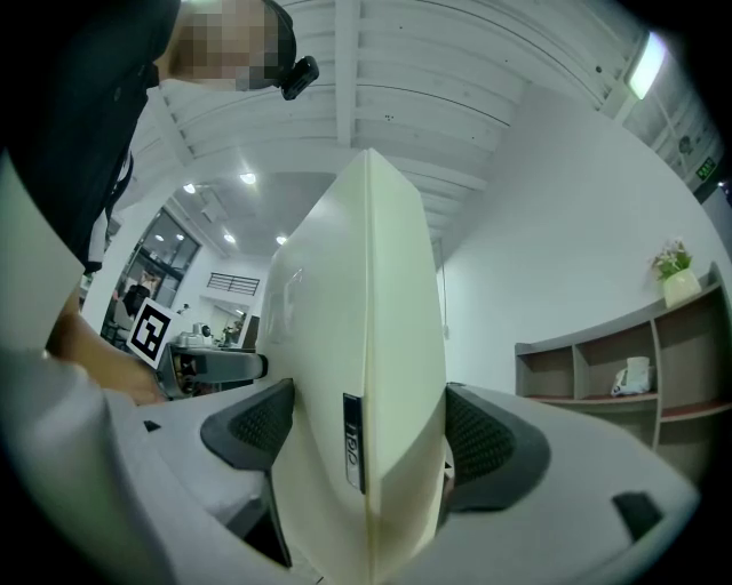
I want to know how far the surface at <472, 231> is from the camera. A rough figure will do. 150 centimetres.
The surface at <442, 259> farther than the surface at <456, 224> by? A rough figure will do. 33 centimetres.
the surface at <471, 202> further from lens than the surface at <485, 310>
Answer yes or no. Yes.
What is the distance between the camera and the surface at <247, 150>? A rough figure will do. 126 centimetres.
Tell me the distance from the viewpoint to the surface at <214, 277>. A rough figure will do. 576 centimetres.
